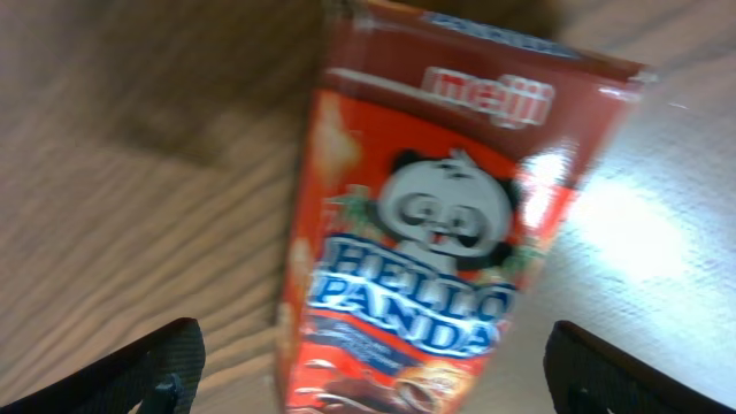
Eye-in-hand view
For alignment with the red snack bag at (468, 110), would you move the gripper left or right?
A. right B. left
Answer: A. right
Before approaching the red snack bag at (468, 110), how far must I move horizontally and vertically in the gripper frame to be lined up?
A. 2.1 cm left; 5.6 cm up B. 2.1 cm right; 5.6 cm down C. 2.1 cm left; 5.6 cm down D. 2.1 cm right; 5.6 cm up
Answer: D. 2.1 cm right; 5.6 cm up
